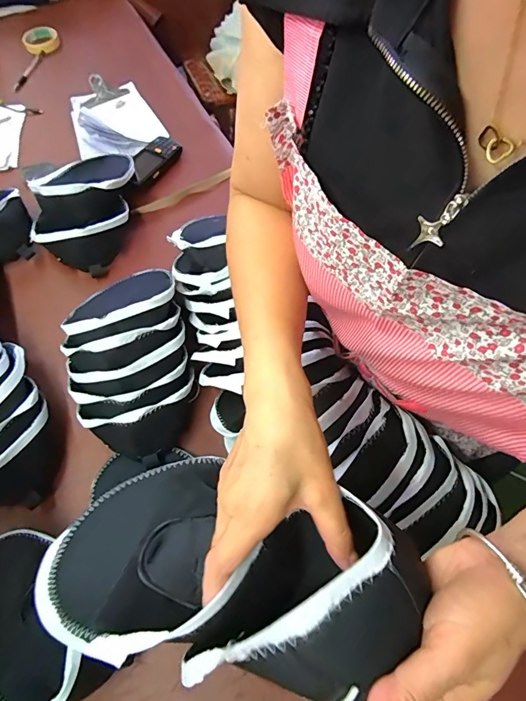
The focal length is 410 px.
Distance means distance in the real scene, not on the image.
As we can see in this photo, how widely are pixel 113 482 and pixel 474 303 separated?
1.683ft

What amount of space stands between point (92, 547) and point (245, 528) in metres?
0.206

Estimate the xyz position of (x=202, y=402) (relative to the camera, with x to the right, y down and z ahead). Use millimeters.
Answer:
(-90, 77, 605)

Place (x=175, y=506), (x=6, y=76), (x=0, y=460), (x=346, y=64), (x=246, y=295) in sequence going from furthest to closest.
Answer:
1. (x=6, y=76)
2. (x=0, y=460)
3. (x=175, y=506)
4. (x=246, y=295)
5. (x=346, y=64)

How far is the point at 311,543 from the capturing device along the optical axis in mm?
349

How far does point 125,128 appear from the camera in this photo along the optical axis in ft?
2.978

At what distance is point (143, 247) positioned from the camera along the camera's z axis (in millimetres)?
751

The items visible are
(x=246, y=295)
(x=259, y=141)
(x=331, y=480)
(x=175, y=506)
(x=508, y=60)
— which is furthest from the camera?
(x=175, y=506)

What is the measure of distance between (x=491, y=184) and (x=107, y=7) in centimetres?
127.6

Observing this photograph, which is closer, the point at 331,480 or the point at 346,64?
the point at 346,64

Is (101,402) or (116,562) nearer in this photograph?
(116,562)

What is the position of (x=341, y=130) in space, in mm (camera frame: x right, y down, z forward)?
(44, -122, 227)

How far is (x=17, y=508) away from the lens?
558 mm

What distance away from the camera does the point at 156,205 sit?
0.771 m

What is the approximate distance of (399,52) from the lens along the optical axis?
0.584ft

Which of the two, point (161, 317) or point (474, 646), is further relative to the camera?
point (161, 317)

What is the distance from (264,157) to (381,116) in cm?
13.9

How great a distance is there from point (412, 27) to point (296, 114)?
0.089 m

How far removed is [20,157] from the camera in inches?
33.55

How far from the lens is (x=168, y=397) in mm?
548

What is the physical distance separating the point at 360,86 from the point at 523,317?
0.469ft

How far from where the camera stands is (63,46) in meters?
0.992

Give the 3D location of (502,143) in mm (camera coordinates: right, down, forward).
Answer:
(108, -93, 183)
